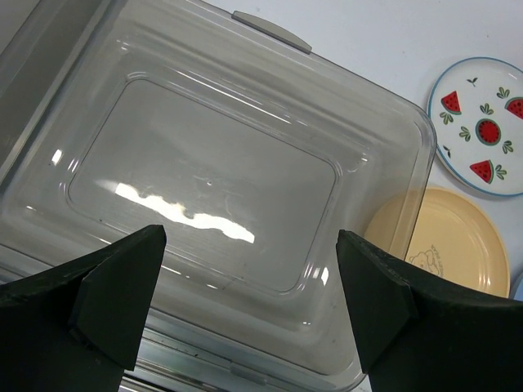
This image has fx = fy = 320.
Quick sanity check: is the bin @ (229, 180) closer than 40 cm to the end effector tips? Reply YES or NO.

YES

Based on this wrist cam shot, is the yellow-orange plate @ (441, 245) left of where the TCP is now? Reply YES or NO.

NO

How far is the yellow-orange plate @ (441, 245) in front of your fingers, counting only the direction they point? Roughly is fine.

14 cm

